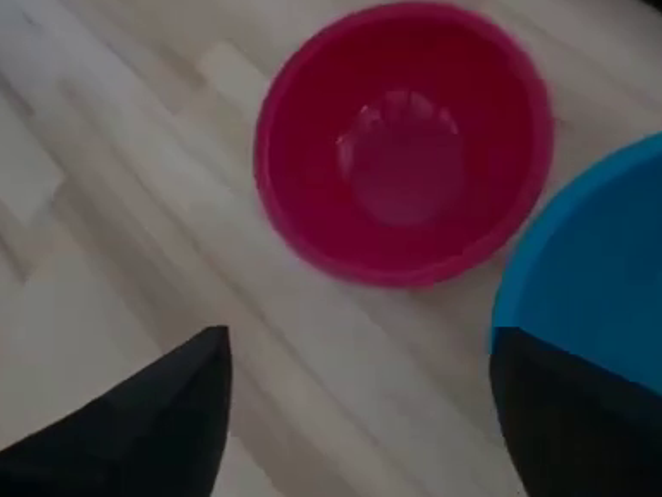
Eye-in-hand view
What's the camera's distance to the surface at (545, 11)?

Somewhere near 26.5 centimeters.

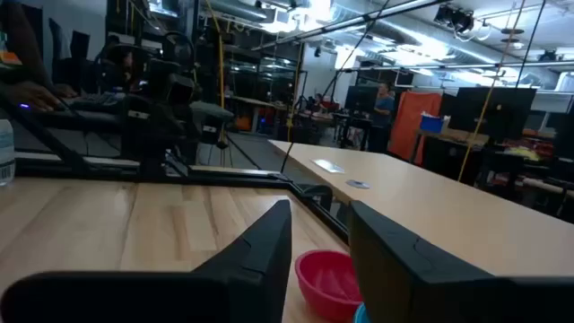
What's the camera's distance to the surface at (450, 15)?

Somewhere near 311.1 centimeters.

